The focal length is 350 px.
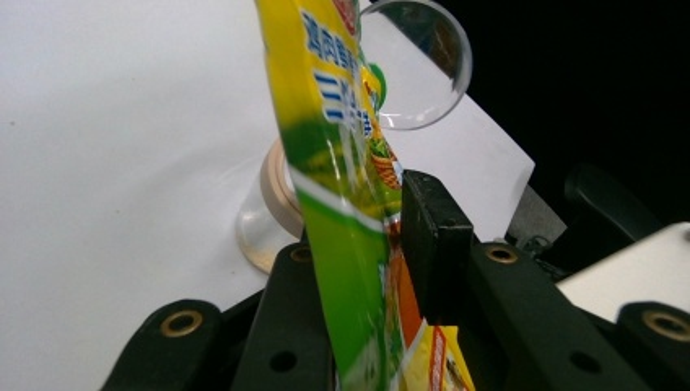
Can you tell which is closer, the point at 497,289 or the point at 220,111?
the point at 497,289

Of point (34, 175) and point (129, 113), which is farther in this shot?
point (129, 113)

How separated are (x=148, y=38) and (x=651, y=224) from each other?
0.587 metres

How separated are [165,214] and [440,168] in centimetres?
29.1

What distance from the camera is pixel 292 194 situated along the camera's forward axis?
198 mm

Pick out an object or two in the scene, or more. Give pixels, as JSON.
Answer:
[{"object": "pouch", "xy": [342, 202]}]

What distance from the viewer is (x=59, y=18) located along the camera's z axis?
0.931 feet

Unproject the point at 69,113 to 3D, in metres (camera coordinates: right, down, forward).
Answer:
(-0.200, -0.060, 0.254)

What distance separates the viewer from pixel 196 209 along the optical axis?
26.5cm

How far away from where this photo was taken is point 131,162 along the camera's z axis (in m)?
0.258

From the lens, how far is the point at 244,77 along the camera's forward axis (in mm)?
343

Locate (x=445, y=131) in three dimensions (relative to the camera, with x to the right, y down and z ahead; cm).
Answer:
(12.6, -8.2, 44.6)

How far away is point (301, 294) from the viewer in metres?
0.066

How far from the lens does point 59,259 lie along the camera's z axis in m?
0.213

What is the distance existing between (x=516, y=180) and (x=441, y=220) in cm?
44.4

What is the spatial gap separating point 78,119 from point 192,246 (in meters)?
0.125

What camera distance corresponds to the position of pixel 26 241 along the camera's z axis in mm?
210

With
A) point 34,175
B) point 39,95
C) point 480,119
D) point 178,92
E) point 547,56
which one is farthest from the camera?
point 547,56
